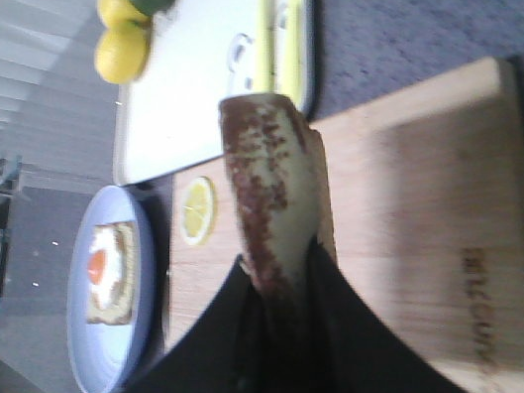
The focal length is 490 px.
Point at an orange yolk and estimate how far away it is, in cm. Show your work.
Location: (97, 260)
Edges: (93, 282), (99, 250)
Span in the image = sqrt((99 - 93)^2 + (282 - 250)^2) = 33 px
True span: about 3.5 cm
Depth = focal length * true span / span in the image = 490 * 3.5 / 33 = 52.0 cm
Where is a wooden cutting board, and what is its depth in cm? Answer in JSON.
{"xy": [439, 247], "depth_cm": 22.9}
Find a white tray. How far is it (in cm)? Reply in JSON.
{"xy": [199, 65], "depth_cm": 50.1}
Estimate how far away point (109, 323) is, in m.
0.52
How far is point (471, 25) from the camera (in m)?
0.26
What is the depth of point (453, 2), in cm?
26.9
